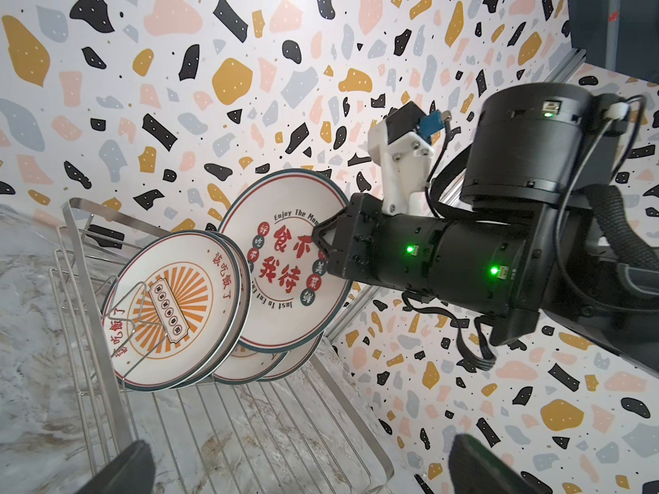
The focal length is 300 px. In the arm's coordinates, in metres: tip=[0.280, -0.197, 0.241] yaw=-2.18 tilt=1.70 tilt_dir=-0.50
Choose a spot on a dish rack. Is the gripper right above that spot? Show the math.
Dish rack: at (274, 464)
Where the gripper would land: below the image
Error right in the image: about 0.141 m
Error up in the image: about 0.254 m
Image right, in the arm's axes = (cos(yaw), sin(yaw)) = (cos(-2.18), sin(-2.18)) = (-0.572, -0.820)
Image up, in the arm's axes = (-sin(yaw), cos(yaw)) = (0.820, -0.572)
Move = error right * image right + error up * image up = 0.141 * (-0.572, -0.820) + 0.254 * (0.820, -0.572) = (0.128, -0.261) m
Goal = tip + move = (0.280, -0.197) + (0.128, -0.261) = (0.408, -0.458) m
Distance to move = sqrt(0.128^2 + (-0.261)^2) = 0.291 m
Lined up (within 0.02 m)? 0.291 >= 0.02, so no
